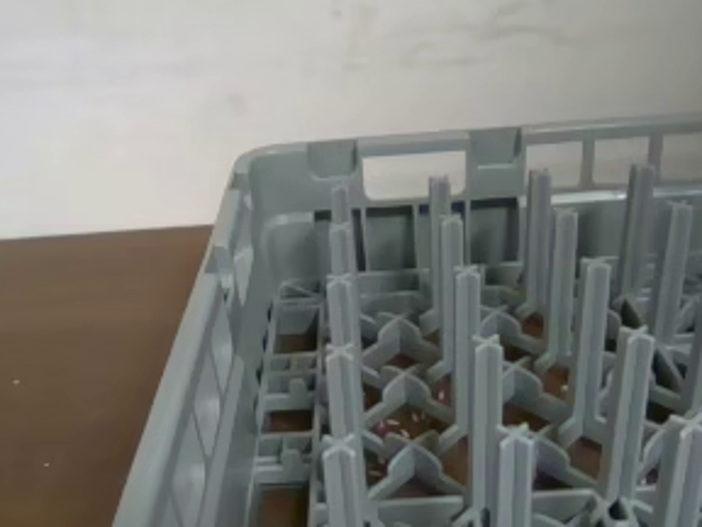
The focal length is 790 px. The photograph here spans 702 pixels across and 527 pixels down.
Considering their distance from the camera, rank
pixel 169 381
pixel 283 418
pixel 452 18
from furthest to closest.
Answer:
pixel 452 18
pixel 283 418
pixel 169 381

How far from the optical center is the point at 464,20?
0.571 meters

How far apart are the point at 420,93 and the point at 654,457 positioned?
342 millimetres

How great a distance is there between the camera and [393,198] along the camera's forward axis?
0.489m

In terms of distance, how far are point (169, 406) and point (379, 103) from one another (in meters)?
0.389

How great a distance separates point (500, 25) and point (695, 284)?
9.44 inches

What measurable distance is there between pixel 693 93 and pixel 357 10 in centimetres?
25.6

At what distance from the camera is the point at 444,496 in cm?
31.7

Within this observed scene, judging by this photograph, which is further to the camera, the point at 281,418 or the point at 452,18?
the point at 452,18

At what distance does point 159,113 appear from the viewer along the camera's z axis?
0.597 m

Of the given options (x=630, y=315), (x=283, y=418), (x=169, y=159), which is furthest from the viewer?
(x=169, y=159)

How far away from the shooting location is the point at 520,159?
473 mm

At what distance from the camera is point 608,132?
467mm

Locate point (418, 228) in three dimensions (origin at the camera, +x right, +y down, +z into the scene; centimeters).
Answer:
(4.1, -2.2, 49.6)

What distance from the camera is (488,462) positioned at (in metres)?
0.298

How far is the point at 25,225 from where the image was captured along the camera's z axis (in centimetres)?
63.5

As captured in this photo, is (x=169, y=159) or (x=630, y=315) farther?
(x=169, y=159)

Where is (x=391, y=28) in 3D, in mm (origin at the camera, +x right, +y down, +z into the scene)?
(28, -167, 572)

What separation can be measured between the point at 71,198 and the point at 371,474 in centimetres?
39.0

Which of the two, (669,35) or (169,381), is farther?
(669,35)

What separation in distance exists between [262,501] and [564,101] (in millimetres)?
392

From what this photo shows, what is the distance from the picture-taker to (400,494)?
0.331m

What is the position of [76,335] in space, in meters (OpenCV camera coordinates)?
(-0.175, 0.046, 0.499)
